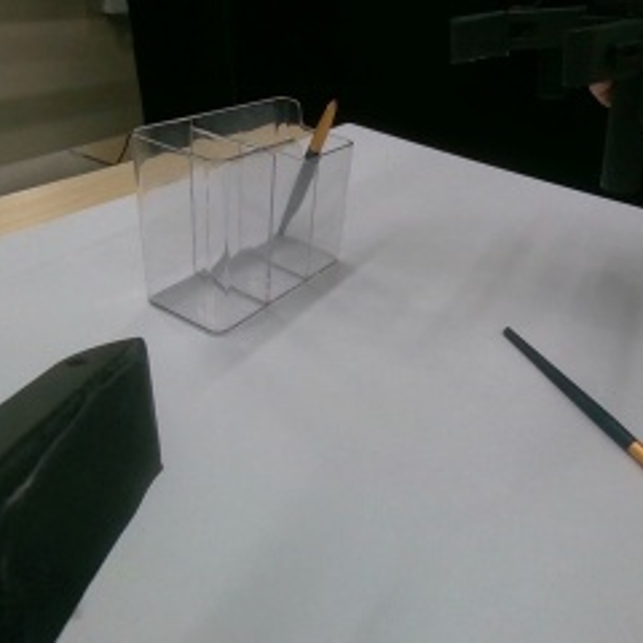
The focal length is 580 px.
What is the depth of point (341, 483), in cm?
25.1
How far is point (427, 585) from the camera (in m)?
0.216
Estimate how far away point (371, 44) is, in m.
1.095
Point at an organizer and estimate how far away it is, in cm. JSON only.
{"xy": [239, 196], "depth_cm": 29.3}
